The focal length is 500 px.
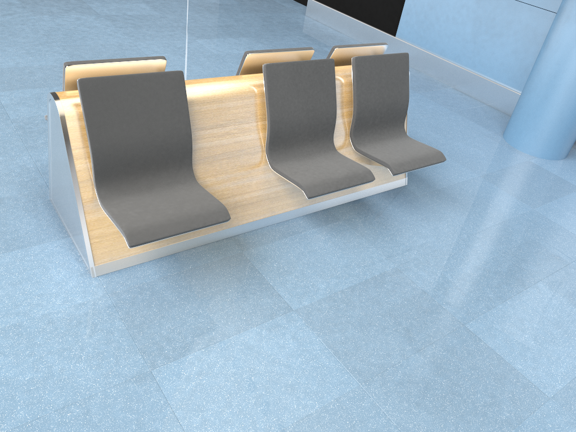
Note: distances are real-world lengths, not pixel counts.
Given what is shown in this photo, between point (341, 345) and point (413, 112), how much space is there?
3.19 meters

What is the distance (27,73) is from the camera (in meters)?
4.22

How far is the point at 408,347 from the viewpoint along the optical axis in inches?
93.5

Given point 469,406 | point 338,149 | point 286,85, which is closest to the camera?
point 469,406

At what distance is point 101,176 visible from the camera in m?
2.30

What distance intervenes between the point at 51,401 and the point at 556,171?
4.14 m

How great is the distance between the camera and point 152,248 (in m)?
2.58

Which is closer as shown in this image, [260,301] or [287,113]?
[260,301]

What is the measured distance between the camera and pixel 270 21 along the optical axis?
6854mm

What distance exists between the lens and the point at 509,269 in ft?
9.90

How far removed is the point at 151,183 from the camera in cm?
245

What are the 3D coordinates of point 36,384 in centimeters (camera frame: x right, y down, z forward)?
(-97, 65, 192)

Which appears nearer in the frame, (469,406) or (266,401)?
(266,401)

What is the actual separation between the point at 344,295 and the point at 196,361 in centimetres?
86

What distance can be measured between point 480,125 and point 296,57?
2.61m

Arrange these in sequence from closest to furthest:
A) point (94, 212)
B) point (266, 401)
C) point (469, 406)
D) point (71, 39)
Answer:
point (266, 401), point (469, 406), point (94, 212), point (71, 39)

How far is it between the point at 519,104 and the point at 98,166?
12.4ft

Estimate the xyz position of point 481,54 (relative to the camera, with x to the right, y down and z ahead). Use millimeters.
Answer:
(2081, -1737, 5357)

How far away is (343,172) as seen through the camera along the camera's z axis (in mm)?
2827

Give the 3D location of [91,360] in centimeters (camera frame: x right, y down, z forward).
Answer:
(-80, 59, 205)

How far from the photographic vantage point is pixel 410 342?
2403 mm

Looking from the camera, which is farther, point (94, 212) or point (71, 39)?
point (71, 39)

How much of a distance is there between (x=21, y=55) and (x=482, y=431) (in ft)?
15.3
